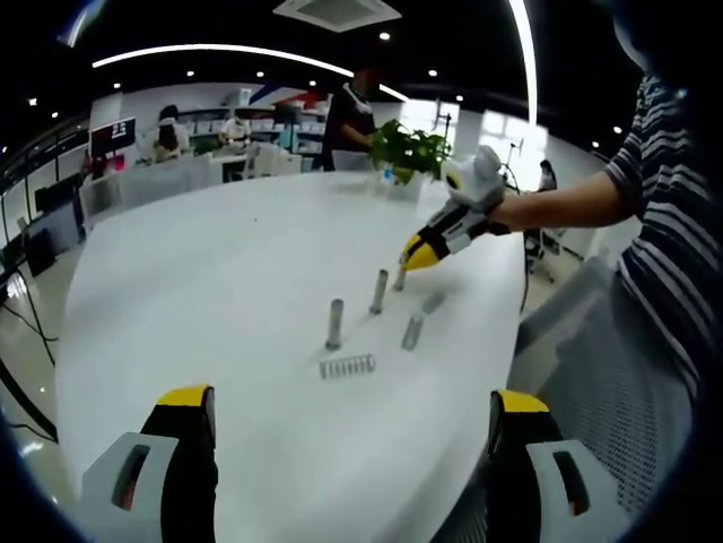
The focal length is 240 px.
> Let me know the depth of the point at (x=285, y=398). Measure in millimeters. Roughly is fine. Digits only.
185
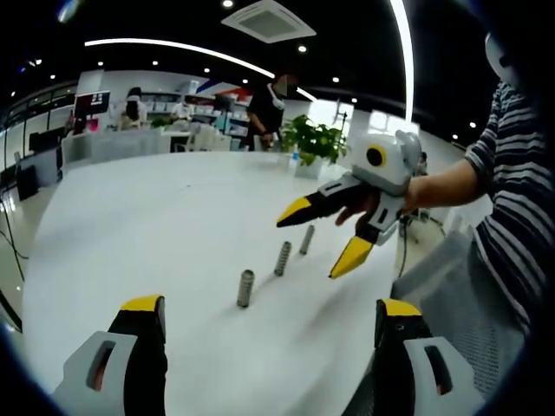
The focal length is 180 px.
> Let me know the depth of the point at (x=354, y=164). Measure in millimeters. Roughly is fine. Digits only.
224
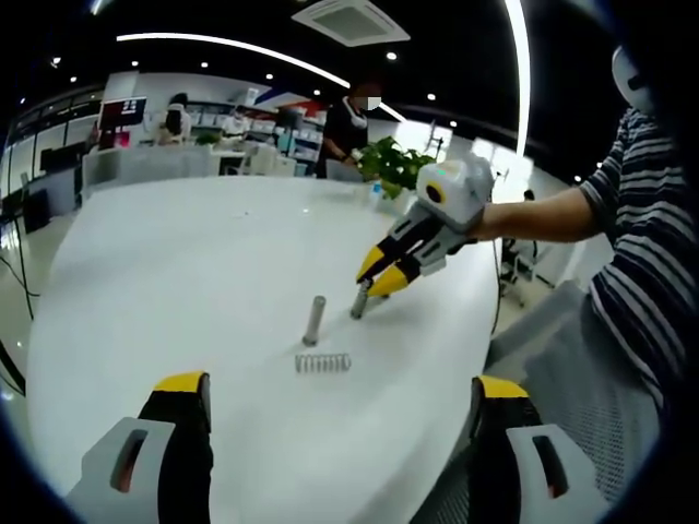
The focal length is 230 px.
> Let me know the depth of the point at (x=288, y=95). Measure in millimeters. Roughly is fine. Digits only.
4012
